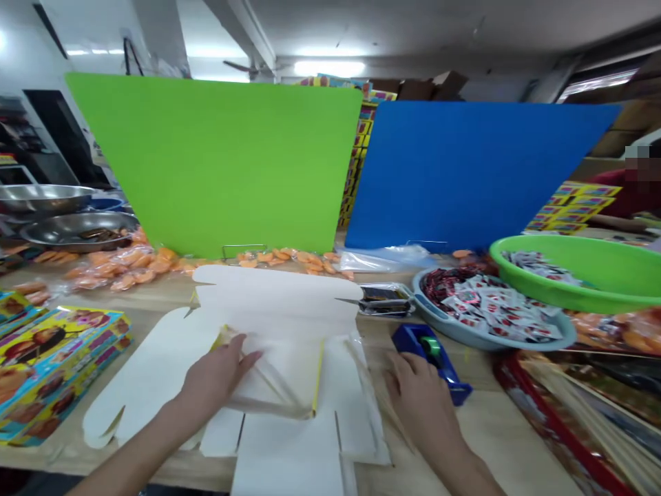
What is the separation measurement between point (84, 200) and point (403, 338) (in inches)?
52.04

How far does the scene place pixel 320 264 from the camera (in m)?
0.719

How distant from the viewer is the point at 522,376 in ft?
1.357

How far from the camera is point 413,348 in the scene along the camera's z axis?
446 mm

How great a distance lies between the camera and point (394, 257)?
0.842m

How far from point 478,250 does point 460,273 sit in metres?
0.319

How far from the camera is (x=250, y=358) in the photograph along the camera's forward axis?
1.062 ft

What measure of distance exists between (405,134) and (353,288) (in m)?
0.620

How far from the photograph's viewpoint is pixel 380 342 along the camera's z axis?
1.634 ft

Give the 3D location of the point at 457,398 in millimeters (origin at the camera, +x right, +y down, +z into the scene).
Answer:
(192, 307, 369)

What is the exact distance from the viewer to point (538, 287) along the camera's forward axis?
55.3 cm

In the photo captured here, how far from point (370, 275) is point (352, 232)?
22.0 cm

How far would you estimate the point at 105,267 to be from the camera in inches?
20.35

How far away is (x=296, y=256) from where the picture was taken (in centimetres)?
72.6

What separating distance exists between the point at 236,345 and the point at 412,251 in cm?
77.1

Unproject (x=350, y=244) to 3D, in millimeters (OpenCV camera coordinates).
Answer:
(73, -20, 870)

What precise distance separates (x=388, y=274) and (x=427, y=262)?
189 millimetres

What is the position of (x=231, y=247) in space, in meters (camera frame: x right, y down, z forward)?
(-0.349, -0.003, 0.714)
